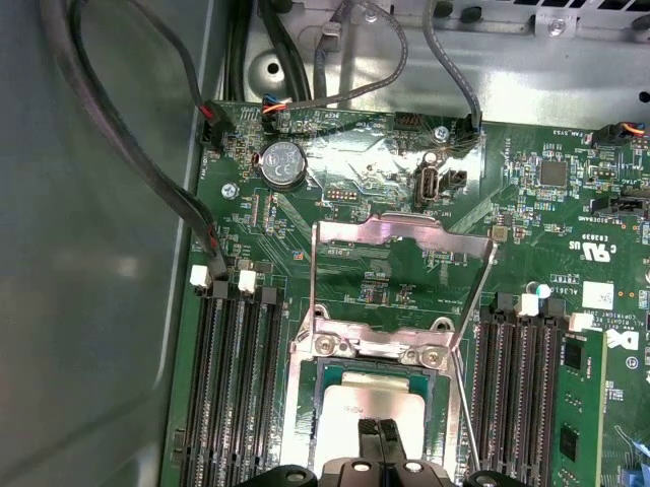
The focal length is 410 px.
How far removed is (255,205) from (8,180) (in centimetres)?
10.6

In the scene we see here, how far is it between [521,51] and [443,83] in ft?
0.14

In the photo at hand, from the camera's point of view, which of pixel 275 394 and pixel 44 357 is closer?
pixel 44 357

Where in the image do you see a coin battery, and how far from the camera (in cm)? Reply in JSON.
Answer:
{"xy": [282, 163], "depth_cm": 18.2}

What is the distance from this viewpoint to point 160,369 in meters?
0.18

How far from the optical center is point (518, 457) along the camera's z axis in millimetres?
167

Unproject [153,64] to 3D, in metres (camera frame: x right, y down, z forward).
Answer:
(-0.063, -0.067, 0.147)

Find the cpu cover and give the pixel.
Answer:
(401,230)

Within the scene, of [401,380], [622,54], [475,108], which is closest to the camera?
[475,108]

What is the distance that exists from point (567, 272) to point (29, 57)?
202 mm

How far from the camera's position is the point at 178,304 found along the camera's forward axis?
18.3cm

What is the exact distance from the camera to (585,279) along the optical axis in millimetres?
177

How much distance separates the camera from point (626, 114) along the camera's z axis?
19.5 centimetres

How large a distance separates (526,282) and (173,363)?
0.16 metres

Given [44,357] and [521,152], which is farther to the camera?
[521,152]

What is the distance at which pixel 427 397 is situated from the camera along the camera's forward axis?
0.557 feet

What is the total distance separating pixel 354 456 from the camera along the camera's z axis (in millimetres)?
165

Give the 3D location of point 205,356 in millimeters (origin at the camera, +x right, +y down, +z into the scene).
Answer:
(-53, 48, 177)

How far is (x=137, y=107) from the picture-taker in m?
0.14
